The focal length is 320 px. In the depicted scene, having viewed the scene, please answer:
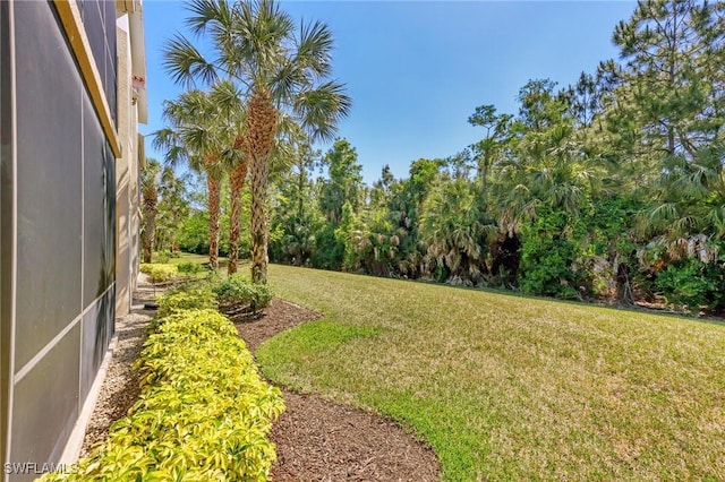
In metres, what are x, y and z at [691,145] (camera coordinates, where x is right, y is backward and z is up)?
(13.20, -12.81, 3.84)

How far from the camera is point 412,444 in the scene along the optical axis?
326 cm

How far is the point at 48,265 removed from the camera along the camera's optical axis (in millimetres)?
2107

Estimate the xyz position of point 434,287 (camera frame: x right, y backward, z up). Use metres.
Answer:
(2.98, -13.24, -1.95)

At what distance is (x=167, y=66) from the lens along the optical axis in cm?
800

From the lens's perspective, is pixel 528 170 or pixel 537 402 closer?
pixel 537 402

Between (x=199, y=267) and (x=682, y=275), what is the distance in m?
17.8

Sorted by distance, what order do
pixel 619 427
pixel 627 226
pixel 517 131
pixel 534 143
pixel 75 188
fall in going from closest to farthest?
pixel 75 188, pixel 619 427, pixel 627 226, pixel 534 143, pixel 517 131

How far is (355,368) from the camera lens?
499cm

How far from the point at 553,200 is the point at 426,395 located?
11915mm

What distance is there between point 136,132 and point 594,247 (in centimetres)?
1694

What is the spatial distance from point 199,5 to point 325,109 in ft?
11.6

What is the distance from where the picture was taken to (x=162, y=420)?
1928 mm

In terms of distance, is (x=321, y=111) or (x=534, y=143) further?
(x=534, y=143)

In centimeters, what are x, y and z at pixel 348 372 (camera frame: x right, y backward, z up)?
(-21, -484, -200)

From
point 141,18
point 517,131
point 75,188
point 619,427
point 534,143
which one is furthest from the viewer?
point 517,131

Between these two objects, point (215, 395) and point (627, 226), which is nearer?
point (215, 395)

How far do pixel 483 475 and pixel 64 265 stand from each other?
389cm

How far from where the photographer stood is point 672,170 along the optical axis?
35.5 feet

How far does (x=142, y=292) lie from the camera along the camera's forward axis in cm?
1109

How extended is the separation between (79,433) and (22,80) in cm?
295

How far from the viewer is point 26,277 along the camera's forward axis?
1.75 metres

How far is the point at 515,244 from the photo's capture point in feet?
52.9
